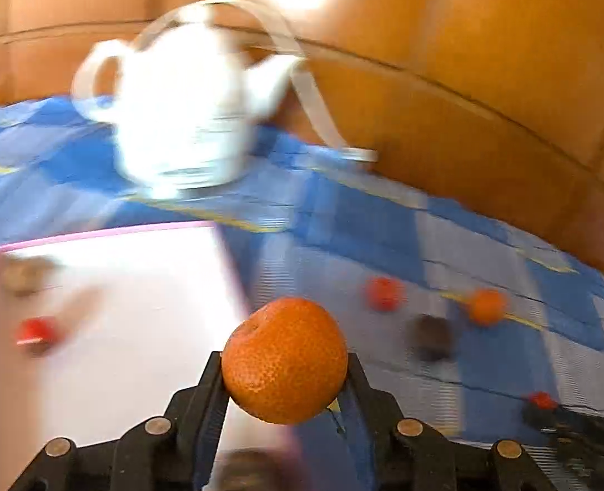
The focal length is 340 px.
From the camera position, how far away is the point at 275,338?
0.095 m

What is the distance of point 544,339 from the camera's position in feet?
1.063

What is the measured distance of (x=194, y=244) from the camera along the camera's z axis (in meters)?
0.275

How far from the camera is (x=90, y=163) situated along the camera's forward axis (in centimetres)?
34.8

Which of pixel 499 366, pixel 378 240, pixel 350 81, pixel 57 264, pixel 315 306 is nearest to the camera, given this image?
pixel 315 306

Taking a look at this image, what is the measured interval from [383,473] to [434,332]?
0.213 m

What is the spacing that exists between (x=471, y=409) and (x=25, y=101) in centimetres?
84.0

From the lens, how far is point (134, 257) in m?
0.258

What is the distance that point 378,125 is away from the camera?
0.481 m

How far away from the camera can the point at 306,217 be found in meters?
0.358

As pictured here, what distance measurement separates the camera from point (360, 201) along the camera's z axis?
0.419 m

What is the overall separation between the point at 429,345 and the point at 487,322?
10.0cm

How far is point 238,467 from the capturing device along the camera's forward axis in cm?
13.8

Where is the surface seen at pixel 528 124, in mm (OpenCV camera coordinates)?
(359, -198, 429)

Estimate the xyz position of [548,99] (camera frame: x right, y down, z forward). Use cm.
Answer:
(38.8, -23.6, 39.5)

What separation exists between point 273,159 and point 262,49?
16.8 cm

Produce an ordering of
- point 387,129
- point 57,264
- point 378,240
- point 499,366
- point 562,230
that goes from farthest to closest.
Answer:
point 562,230 → point 387,129 → point 378,240 → point 499,366 → point 57,264

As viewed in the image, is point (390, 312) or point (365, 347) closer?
point (365, 347)

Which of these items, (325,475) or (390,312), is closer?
(325,475)

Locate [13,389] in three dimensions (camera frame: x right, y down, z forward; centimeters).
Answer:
(-18.6, 8.9, 14.6)

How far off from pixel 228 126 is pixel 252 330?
0.863 feet

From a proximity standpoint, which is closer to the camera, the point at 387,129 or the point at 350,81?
the point at 350,81

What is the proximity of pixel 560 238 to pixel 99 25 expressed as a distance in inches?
36.20
